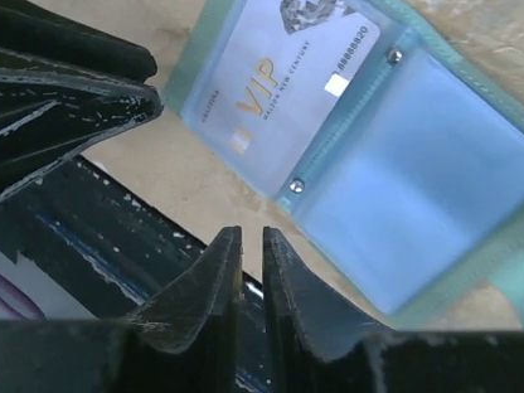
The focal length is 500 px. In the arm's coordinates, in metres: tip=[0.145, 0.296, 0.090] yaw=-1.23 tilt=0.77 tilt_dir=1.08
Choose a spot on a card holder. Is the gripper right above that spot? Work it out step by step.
Card holder: at (413, 170)
Going straight down, the gripper lands at: (334, 181)
Offset right in the image ~ 0.030 m
Offset up in the image ~ 0.010 m
Image right, in the arm's axes = (cos(yaw), sin(yaw)) = (cos(-1.23), sin(-1.23)) = (0.334, -0.942)
Image up, in the arm's axes = (-sin(yaw), cos(yaw)) = (0.942, 0.334)
Move = offset right * image right + offset up * image up = 0.030 * (0.334, -0.942) + 0.010 * (0.942, 0.334) = (0.019, -0.025) m
New position = tip + move = (0.145, 0.296) + (0.019, -0.025) = (0.164, 0.271) m
Length of the move = sqrt(0.019**2 + (-0.025)**2) = 0.031 m
Lined up (within 0.02 m)? 0.031 >= 0.02, so no
